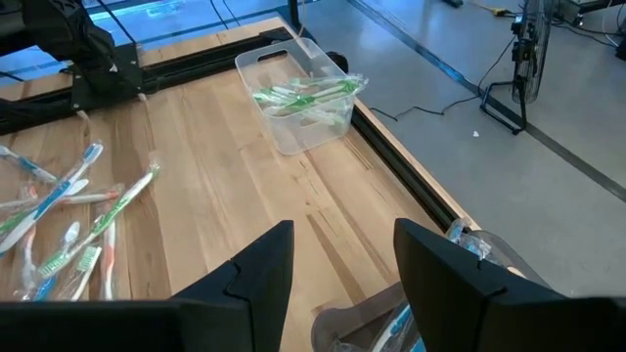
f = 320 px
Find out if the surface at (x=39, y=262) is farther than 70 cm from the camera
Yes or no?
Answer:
No
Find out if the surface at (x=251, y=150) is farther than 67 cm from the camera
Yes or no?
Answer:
No
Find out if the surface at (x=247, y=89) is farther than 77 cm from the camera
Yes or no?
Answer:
No
